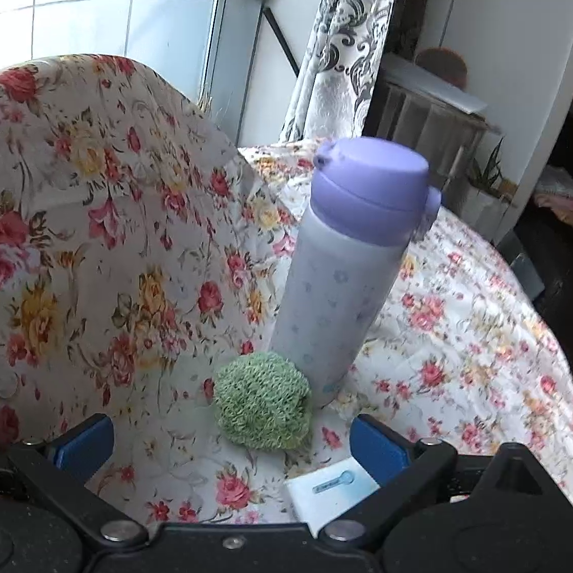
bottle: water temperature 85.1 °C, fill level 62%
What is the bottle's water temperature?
The bottle's water temperature is 85.1 °C.
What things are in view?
Bottle, bumpy green object, small white packet or card, floral fabric, patterned curtain, potted plant, gripper.
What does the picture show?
A gripper with blue pads faces a white bottle with a purple lid, a bumpy green object and a small white packet or card, all on floral fabric.
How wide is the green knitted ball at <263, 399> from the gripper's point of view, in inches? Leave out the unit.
2.3
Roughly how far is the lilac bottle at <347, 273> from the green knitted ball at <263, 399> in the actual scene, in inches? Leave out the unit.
3.3
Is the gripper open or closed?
It is open.
